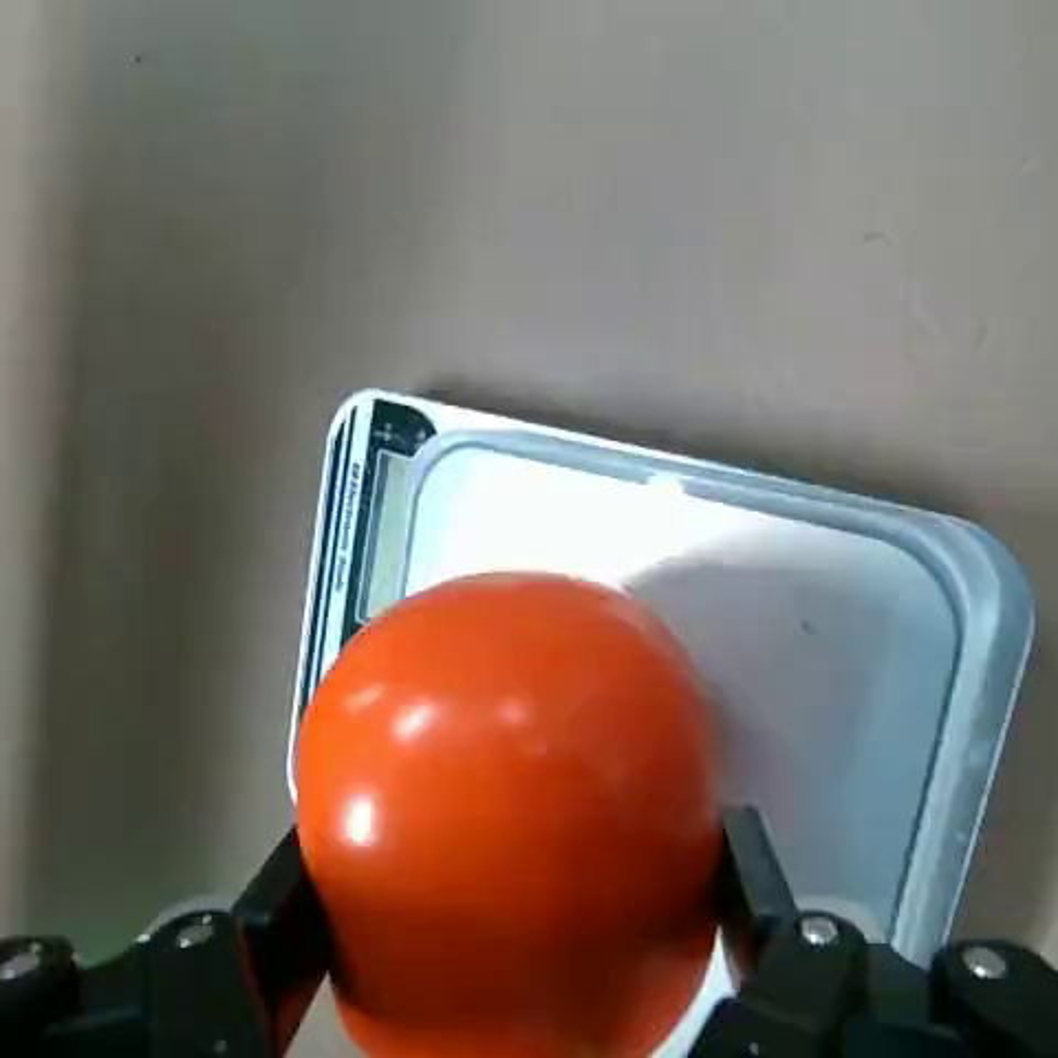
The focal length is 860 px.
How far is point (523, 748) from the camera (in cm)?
11.5
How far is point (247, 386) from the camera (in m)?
0.319
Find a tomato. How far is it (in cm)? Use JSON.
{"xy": [510, 810], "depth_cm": 11.3}
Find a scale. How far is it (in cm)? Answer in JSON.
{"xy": [854, 629], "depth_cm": 17.4}
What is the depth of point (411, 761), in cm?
11.4
